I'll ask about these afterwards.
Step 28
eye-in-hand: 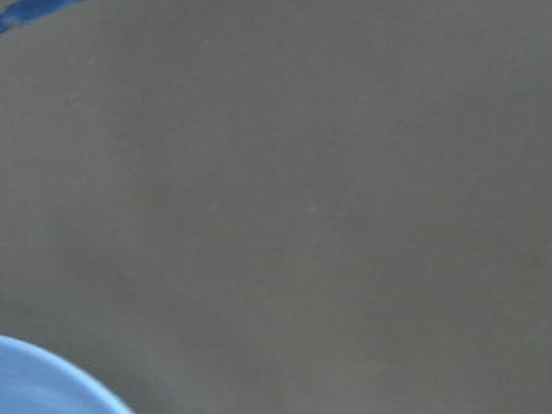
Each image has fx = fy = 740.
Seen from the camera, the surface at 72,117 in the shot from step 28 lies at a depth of 0.28 m.
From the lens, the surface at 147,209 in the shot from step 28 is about 0.27 m away.
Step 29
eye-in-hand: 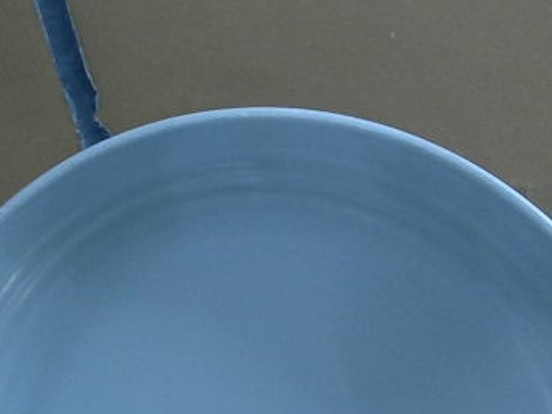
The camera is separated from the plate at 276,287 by 0.20 m.
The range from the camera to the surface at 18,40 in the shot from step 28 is 0.29 m.
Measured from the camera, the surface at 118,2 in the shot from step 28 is 0.27 m away.
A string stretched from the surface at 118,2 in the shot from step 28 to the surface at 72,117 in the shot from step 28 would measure 0.05 m.
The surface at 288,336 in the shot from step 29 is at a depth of 0.20 m.
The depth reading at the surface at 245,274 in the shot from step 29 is 0.20 m.
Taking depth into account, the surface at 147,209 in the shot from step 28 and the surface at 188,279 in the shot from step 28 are 0.03 m apart.
